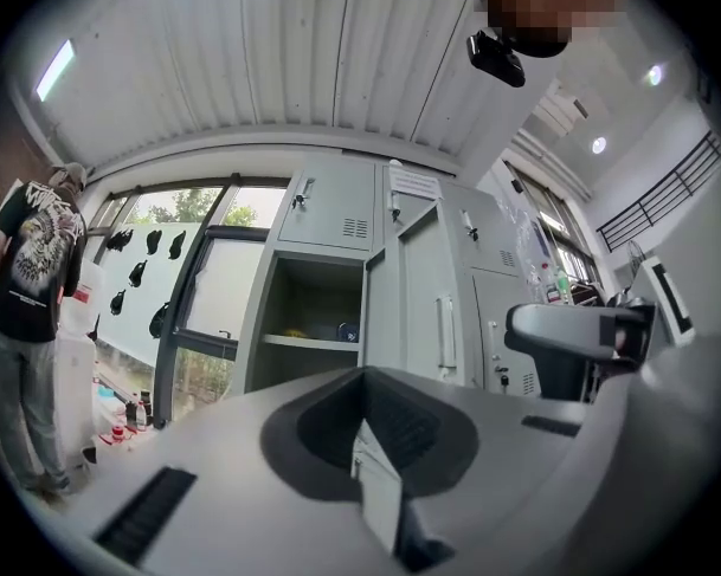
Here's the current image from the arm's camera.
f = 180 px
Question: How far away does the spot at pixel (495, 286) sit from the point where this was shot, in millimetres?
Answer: It's 499 millimetres away.

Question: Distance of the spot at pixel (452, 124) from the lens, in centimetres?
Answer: I'd estimate 110.7 centimetres.

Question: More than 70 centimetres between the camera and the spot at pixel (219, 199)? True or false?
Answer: true

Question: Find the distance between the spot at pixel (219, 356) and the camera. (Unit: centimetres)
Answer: Roughly 88.2 centimetres from the viewpoint.

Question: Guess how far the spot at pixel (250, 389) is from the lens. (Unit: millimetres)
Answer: 329 millimetres from the camera.

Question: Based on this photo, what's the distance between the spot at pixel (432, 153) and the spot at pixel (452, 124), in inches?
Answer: Just about 12.8 inches.

